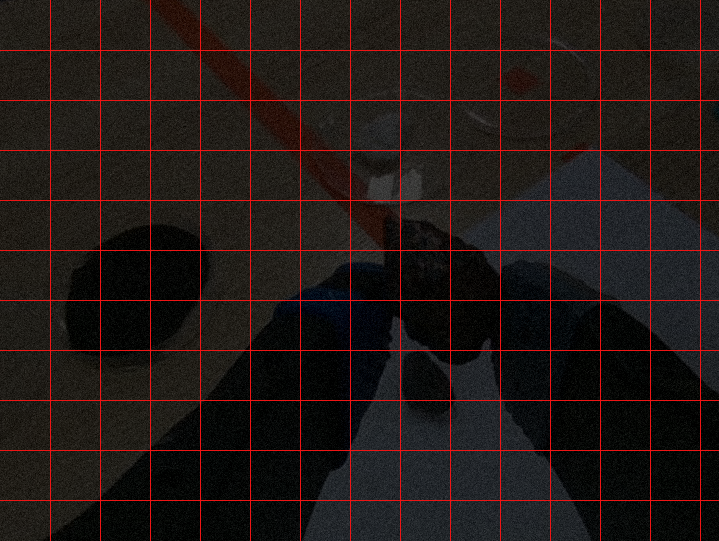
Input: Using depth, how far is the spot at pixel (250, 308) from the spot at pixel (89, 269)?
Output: around 3.6 inches
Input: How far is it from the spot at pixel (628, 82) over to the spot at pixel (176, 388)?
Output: around 12.4 inches
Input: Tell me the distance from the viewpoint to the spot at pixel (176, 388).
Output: around 11.7 inches
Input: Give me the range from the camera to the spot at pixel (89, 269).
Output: around 13.3 inches
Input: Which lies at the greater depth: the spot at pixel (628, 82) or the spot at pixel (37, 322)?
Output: the spot at pixel (628, 82)
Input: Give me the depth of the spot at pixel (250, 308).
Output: around 12.5 inches
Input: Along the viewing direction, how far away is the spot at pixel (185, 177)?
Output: around 14.7 inches
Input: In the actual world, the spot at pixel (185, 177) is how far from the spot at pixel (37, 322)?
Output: around 4.4 inches
